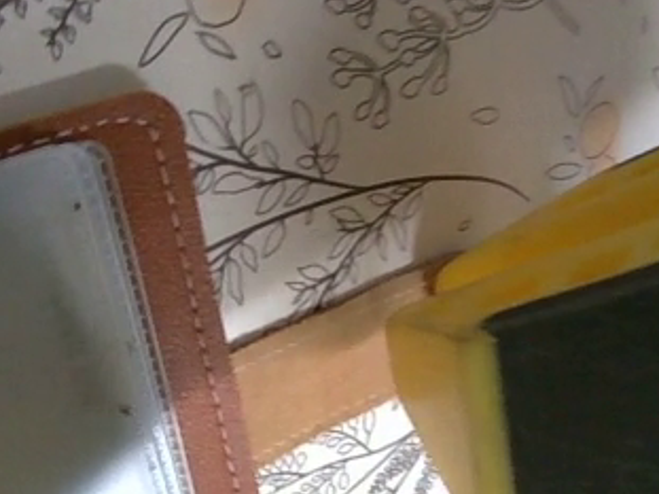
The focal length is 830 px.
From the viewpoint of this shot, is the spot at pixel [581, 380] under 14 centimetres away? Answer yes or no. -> Yes
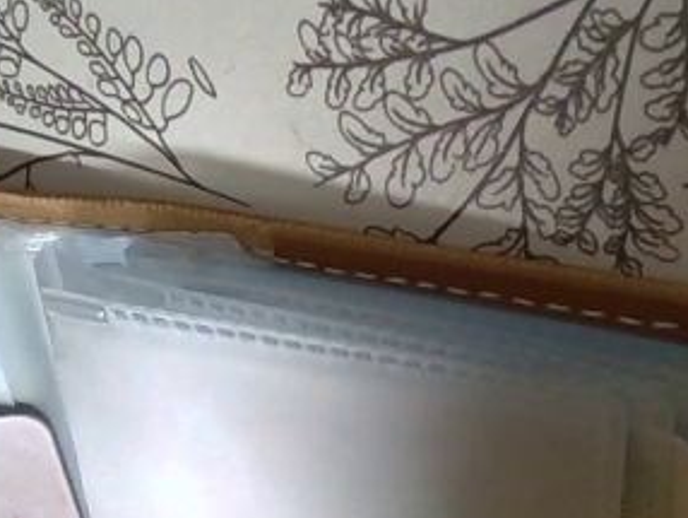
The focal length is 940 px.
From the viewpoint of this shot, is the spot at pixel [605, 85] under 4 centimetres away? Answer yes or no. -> No
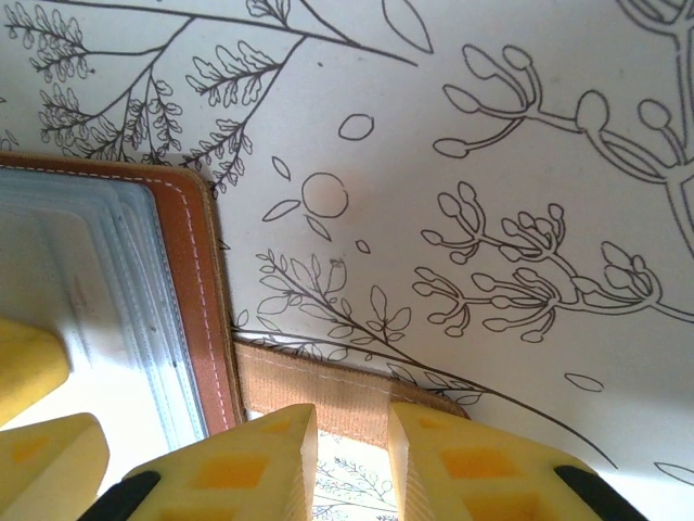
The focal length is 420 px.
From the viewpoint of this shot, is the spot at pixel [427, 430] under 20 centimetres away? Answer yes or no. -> Yes
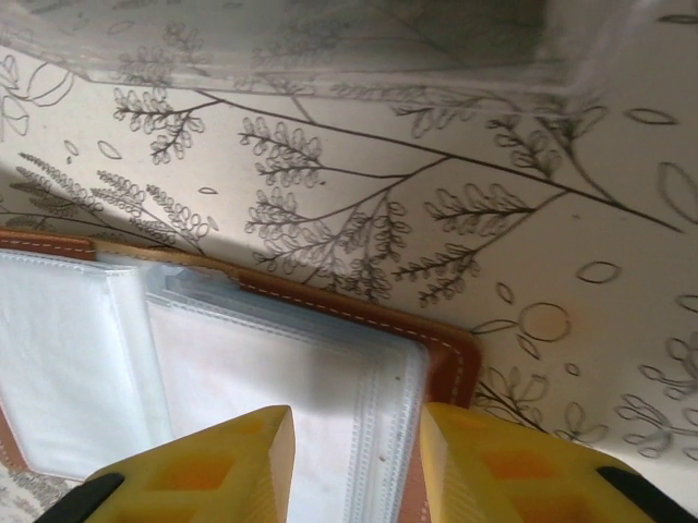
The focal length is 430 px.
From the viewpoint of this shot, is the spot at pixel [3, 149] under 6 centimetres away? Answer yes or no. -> No
